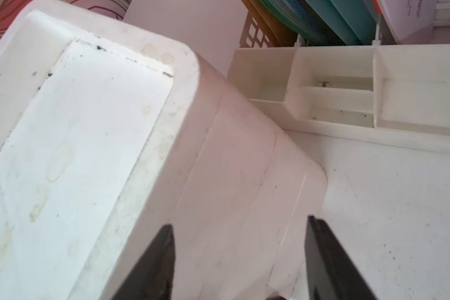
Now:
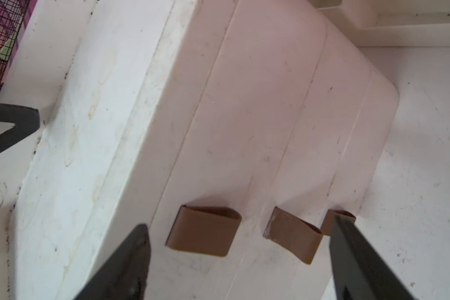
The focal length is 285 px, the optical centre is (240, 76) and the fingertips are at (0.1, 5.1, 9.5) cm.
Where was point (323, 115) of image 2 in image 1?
[268, 213]
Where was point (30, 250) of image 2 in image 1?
out of view
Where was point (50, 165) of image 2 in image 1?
out of view
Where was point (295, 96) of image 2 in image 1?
[247, 201]
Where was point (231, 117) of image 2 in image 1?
[193, 234]
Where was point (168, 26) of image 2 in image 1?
[144, 153]
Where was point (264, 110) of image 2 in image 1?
[221, 220]
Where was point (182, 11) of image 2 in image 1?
[160, 142]
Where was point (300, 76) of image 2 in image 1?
[252, 183]
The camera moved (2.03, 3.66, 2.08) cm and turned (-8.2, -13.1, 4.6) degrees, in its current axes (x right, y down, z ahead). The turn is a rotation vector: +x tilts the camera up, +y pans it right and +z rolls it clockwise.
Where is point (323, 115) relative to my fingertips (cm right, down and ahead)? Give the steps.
Match in image 1: (268, 213)
Lens distortion: small, but non-square pixels can throw off triangulation
Depth by eye: about 20.0 cm
Right of the camera: about 5.9 cm
Down from the camera: about 2.5 cm
From the fingertips = (right, down, depth) - fingertips = (5.9, 2.5, 20.0) - (0.1, 5.1, 9.5) = (5.8, -2.6, 10.5) cm
Would the fingertips close on that exact spot? no
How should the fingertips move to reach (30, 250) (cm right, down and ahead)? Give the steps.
Match in image 1: out of view, so can't triangulate
Depth by eye: about 19.6 cm
Right of the camera: about -14.4 cm
Down from the camera: about 11.1 cm
From the fingertips = (right, down, depth) - fingertips = (-14.4, 11.1, 19.6) - (0.1, 5.1, 9.5) = (-14.5, 6.0, 10.1) cm
Would the fingertips close on that exact spot? no
